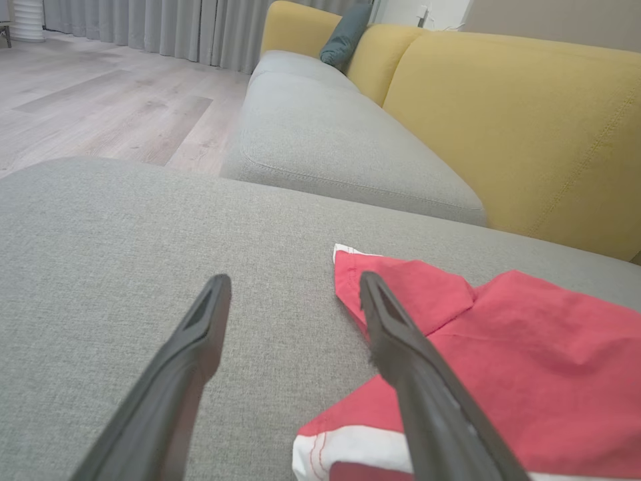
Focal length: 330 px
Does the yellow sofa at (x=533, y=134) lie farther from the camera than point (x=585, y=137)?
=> Yes.
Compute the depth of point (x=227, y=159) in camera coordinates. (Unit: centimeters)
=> About 66.0cm from the camera.
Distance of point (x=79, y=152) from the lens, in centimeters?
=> The camera is 111.2cm from point (x=79, y=152).
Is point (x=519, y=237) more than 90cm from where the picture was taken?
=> No.
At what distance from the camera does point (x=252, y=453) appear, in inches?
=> Estimated at 6.2in.
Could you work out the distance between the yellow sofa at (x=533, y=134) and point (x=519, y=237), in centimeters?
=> approx 31.8cm
